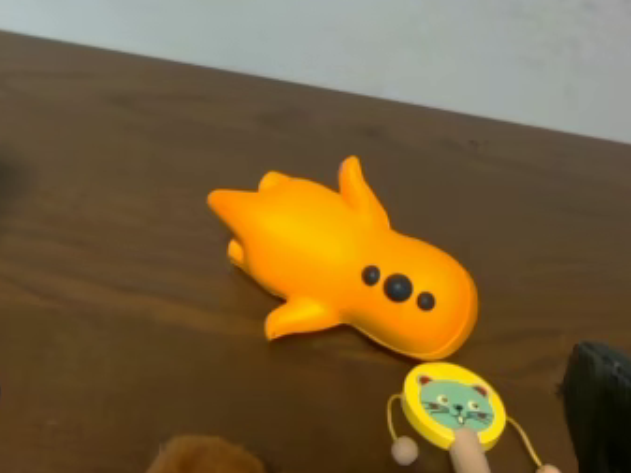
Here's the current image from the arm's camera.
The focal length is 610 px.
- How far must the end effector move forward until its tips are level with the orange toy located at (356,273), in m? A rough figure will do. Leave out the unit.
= 0.18
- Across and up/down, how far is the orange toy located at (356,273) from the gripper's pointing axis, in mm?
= 40 to the right, then 106 down
